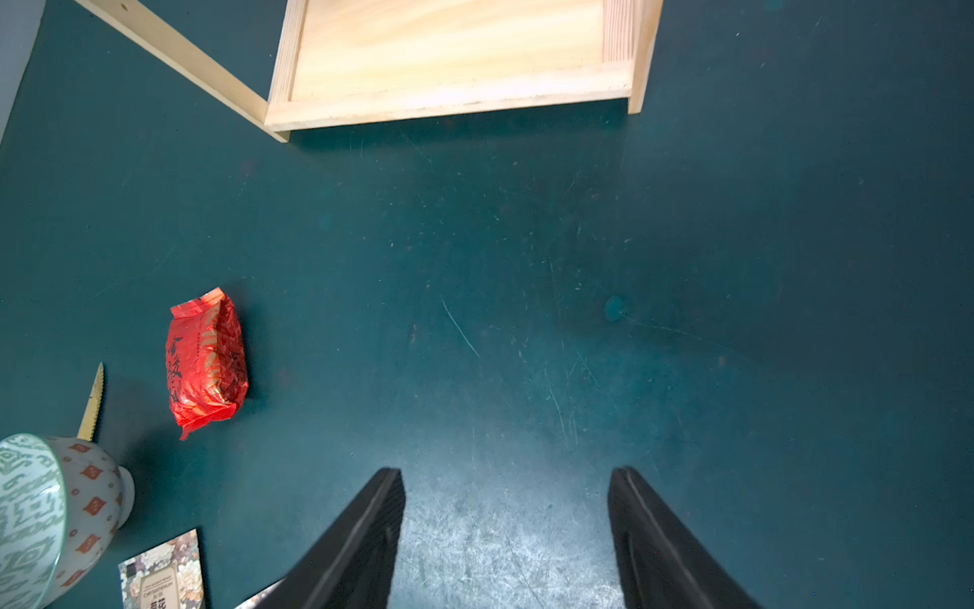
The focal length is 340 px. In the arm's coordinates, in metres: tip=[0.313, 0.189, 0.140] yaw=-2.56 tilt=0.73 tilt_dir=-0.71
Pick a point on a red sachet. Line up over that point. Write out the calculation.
Red sachet: pixel (204, 345)
Going straight down, the gripper lands at: (547, 431)
Error right in the picture ≈ -0.252 m
Error up in the picture ≈ 0.052 m
Picture right, in the arm's axes = (cos(yaw), sin(yaw)) = (cos(-2.56), sin(-2.56)) = (-0.836, -0.549)
Picture up, in the arm's axes = (-sin(yaw), cos(yaw)) = (0.549, -0.836)
Move = error right × picture right + error up × picture up = -0.252 × (-0.836, -0.549) + 0.052 × (0.549, -0.836) = (0.239, 0.095) m
Goal = tip + move = (0.313, 0.189) + (0.239, 0.095) = (0.552, 0.284) m
Length of the move = √(0.239² + 0.095²) = 0.257 m
Lined up to begin with (within 0.02 m)? 0.257 ≥ 0.02, so no
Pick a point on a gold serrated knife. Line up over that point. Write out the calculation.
Gold serrated knife: pixel (93, 421)
Going straight down, the gripper lands at: (547, 431)
Error right in the picture ≈ -0.403 m
Error up in the picture ≈ -0.005 m (measured in the arm's xy plane; from this camera angle, the point appears above the landing spot)
Picture right, in the arm's axes = (cos(yaw), sin(yaw)) = (cos(-2.56), sin(-2.56)) = (-0.836, -0.549)
Picture up, in the arm's axes = (-sin(yaw), cos(yaw)) = (0.549, -0.836)
Move = error right × picture right + error up × picture up = -0.403 × (-0.836, -0.549) + (-0.005) × (0.549, -0.836) = (0.334, 0.225) m
Goal = tip + move = (0.313, 0.189) + (0.334, 0.225) = (0.647, 0.414) m
Length of the move = √(0.334² + 0.225²) = 0.403 m
Lined up to begin with (within 0.02 m)? 0.403 ≥ 0.02, so no
